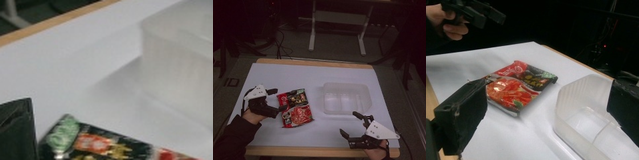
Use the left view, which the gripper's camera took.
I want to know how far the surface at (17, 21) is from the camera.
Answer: around 194.4 centimeters
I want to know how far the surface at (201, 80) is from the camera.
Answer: around 29.2 centimeters
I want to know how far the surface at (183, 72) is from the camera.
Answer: around 30.6 centimeters
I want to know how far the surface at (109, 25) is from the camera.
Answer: around 53.2 centimeters
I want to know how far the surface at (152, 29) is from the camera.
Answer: around 35.5 centimeters
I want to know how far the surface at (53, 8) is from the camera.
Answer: around 221.0 centimeters
